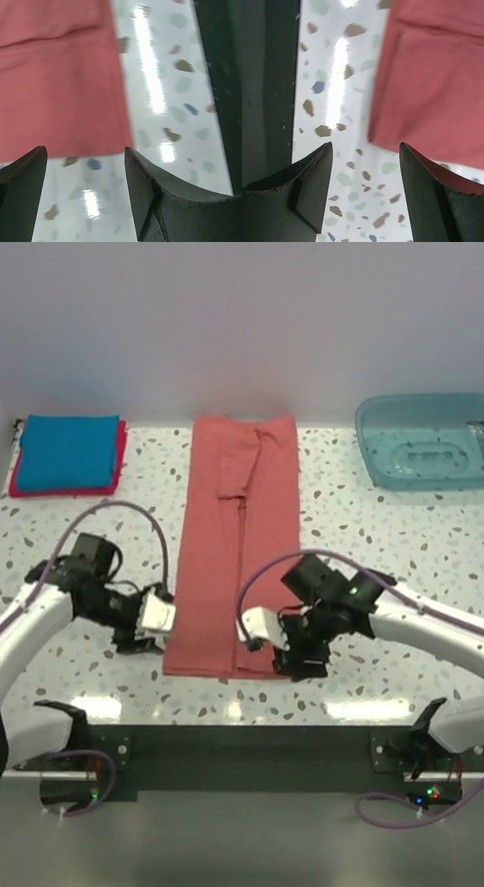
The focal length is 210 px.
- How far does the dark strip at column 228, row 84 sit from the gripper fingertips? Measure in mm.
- Around 167 mm.
